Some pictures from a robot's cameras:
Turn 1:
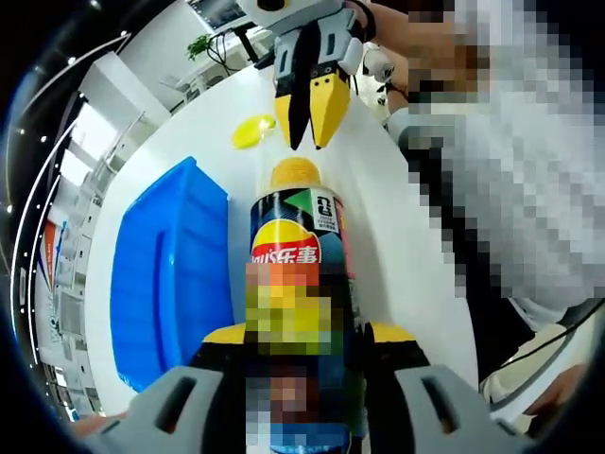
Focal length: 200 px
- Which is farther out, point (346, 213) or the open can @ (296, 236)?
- The more distant is point (346, 213).
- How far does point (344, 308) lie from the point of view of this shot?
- Close to 9.5 cm.
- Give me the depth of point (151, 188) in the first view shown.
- The depth is 17.4 cm.
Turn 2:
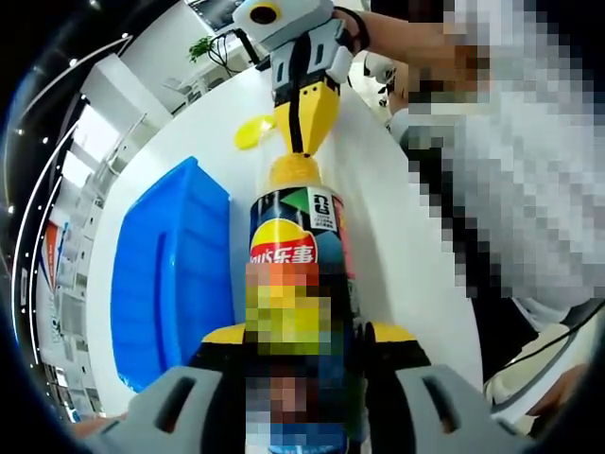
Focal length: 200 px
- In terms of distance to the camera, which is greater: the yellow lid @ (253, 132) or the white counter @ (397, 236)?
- The yellow lid.
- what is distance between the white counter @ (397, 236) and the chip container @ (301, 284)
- That's roughly 9.6 cm.
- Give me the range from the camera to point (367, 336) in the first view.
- I'd estimate 9.8 cm.
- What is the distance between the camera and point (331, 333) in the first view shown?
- About 8.4 cm from the camera.
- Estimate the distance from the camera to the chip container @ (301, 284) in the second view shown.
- About 8.9 cm from the camera.
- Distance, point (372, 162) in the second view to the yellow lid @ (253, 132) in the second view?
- About 17.9 cm.
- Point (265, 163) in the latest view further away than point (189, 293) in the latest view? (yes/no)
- Yes.
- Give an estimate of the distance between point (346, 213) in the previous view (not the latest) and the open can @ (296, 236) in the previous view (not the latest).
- Roughly 8.2 cm in a straight line.
